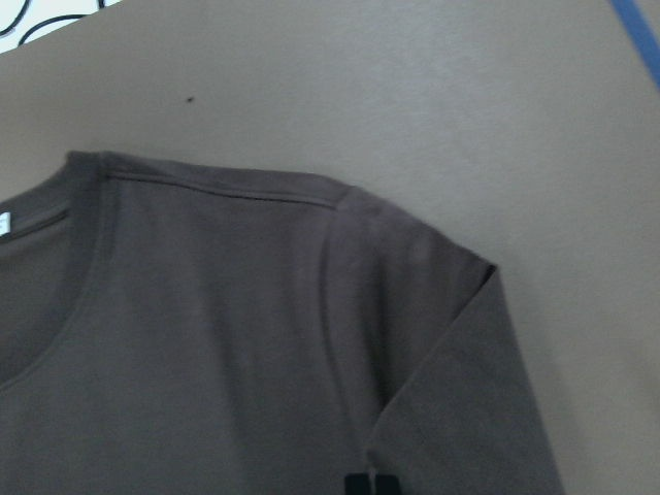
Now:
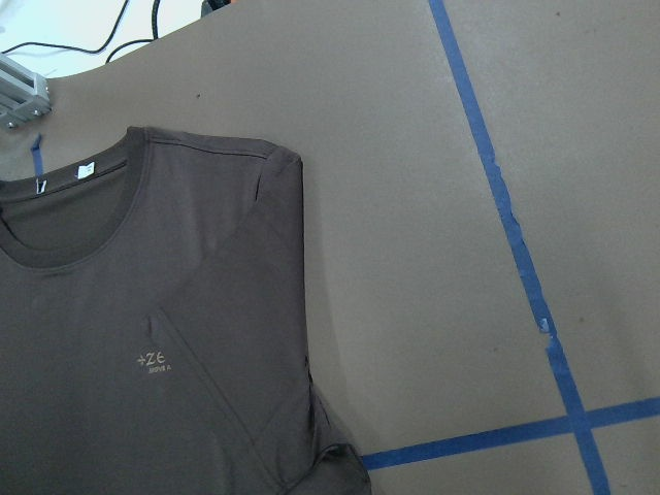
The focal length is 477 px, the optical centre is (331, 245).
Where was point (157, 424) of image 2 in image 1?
out of view
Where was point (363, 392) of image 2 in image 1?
out of view
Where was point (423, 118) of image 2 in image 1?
out of view
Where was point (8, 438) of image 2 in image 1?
out of view
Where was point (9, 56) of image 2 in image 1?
out of view
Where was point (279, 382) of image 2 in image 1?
out of view
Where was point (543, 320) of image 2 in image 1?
out of view
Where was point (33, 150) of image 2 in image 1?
out of view
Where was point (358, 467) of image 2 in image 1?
out of view
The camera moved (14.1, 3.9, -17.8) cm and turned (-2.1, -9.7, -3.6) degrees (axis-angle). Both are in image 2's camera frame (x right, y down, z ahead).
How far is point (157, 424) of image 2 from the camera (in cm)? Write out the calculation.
Match in image 1: out of view, so can't triangulate
Depth: about 37.1 cm
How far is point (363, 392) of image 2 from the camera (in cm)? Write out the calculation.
Match in image 1: out of view, so can't triangulate
Depth: about 32.9 cm
